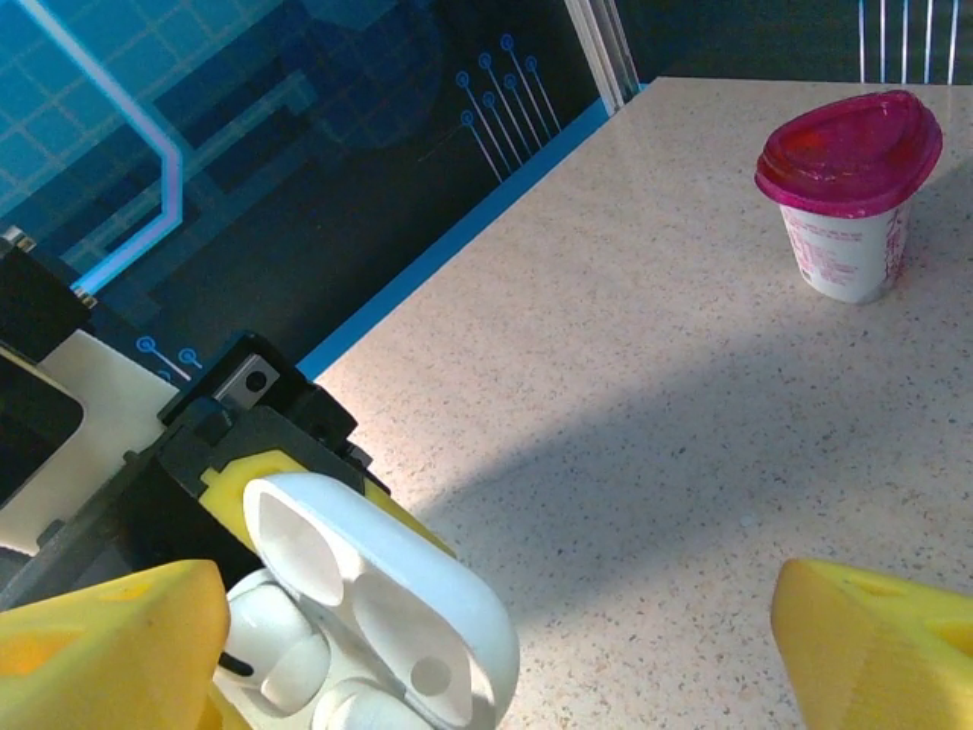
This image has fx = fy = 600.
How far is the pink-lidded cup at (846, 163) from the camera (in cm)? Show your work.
Real size ≈ 12.1 cm
Endpoints: (807, 281), (870, 95)
Apparent size = √((870 − 807)² + (281 − 95)²) = 196 px
Depth = focal length × real size ÷ apparent size = 600 × 12.1 ÷ 196 = 37.0 cm
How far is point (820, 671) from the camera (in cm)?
8.1
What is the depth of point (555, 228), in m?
0.639
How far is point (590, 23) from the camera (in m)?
0.733
